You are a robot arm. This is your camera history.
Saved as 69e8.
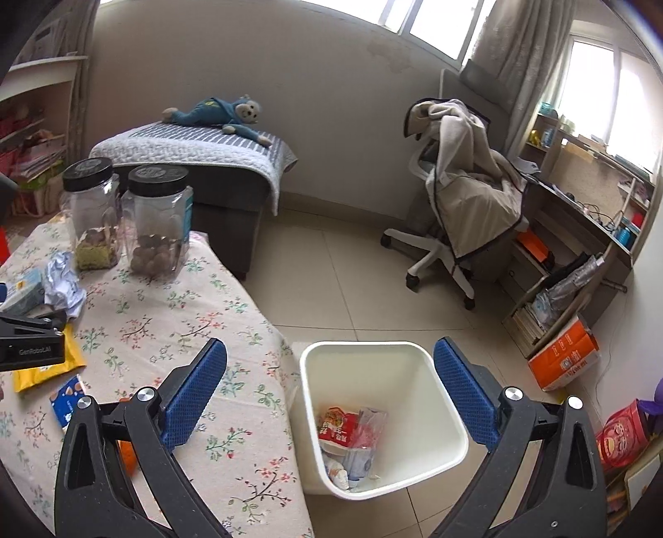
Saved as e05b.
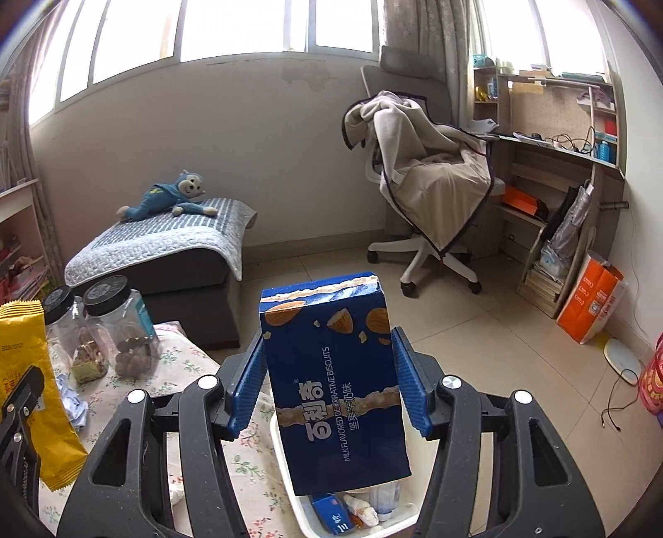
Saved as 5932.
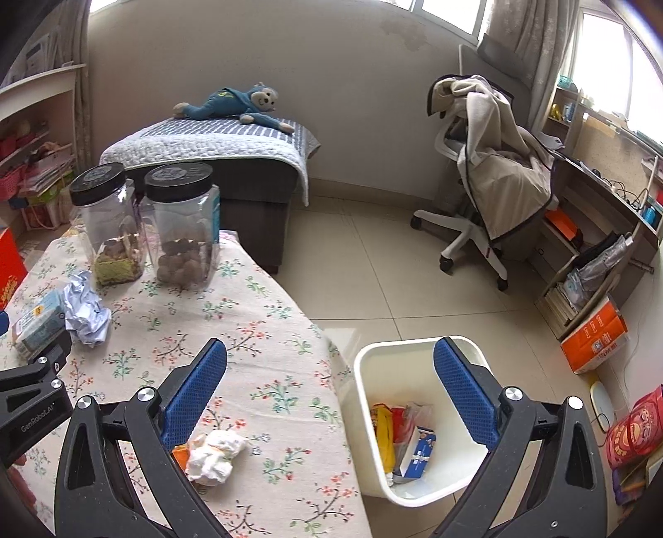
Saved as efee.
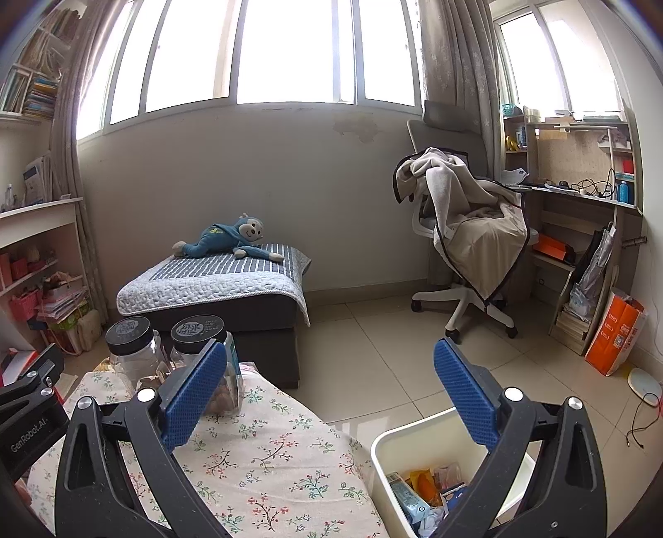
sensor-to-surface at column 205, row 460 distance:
26.5 cm
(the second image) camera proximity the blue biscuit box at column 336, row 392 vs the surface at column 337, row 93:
the blue biscuit box at column 336, row 392
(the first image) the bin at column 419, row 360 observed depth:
39.3 cm
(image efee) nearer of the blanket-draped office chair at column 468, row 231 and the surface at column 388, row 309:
the blanket-draped office chair at column 468, row 231
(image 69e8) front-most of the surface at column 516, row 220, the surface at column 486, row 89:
the surface at column 516, row 220
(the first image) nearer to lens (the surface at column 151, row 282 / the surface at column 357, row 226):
the surface at column 151, row 282
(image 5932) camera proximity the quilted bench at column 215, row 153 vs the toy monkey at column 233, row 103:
the quilted bench
